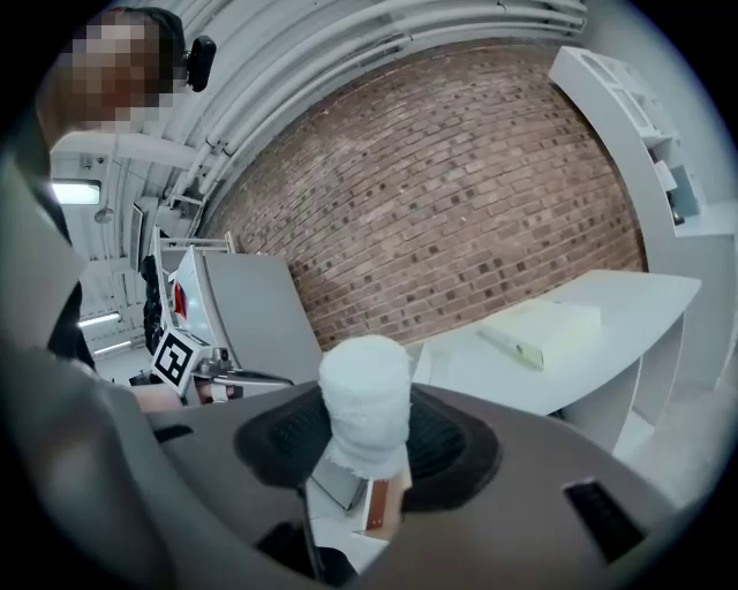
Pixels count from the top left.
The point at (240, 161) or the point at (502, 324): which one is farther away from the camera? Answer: point at (240, 161)
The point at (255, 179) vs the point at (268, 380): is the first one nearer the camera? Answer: no
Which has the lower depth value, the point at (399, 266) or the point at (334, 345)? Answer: point at (399, 266)
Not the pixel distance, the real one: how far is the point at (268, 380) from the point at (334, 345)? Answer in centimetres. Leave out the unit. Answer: 88.5
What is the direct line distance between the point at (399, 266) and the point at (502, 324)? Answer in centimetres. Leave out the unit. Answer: 52.7
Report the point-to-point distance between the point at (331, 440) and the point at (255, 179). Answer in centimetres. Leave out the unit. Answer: 173.2
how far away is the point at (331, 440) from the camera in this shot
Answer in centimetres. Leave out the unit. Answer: 9.2
